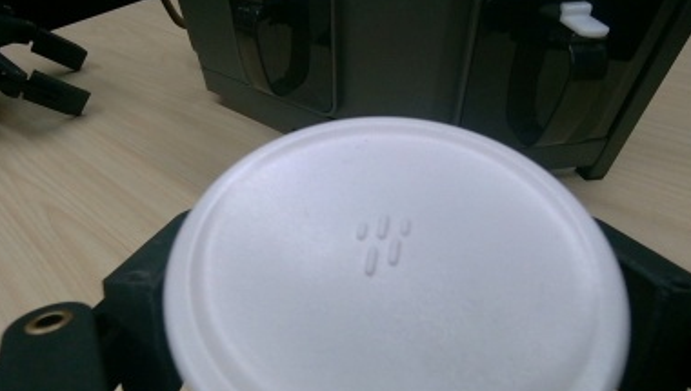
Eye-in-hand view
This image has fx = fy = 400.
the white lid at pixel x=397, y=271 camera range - 6.6 cm
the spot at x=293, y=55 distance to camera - 22.0 cm
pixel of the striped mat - not in view
